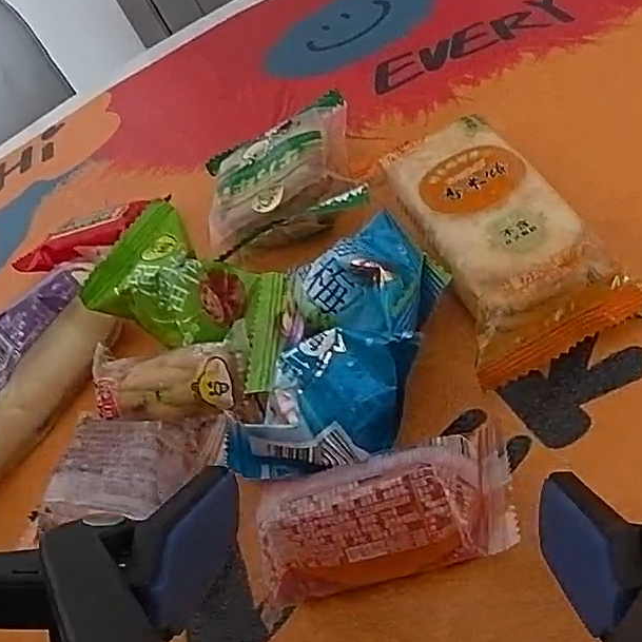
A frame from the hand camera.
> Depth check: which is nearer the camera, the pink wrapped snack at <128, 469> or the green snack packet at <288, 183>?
The pink wrapped snack.
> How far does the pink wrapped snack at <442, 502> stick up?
2.4 cm.
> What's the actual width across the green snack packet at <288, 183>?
5.3 cm.
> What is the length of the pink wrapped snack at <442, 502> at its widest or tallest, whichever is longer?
5.6 cm.
